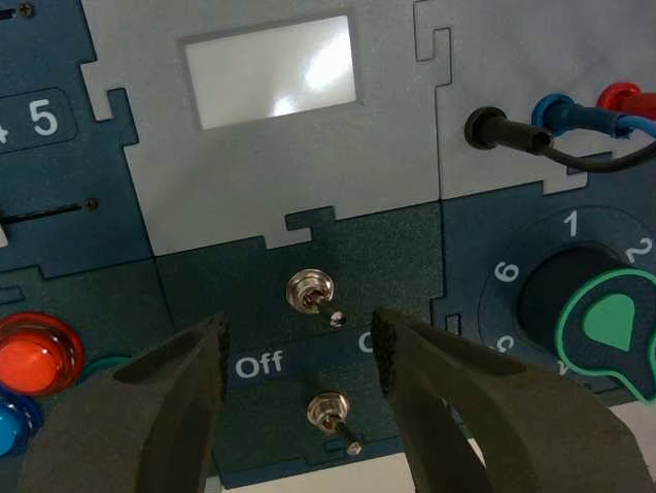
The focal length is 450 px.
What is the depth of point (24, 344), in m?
0.149
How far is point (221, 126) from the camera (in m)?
0.139
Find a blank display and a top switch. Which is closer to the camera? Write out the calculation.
Blank display: at (268, 70), depth ≈ 13.5 cm
Top switch: at (310, 291), depth ≈ 15.7 cm
Compare the depths: 13.5 < 15.7
Closer: blank display
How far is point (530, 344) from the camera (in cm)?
18.0
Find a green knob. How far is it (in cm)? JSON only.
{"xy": [611, 325], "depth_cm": 15.5}
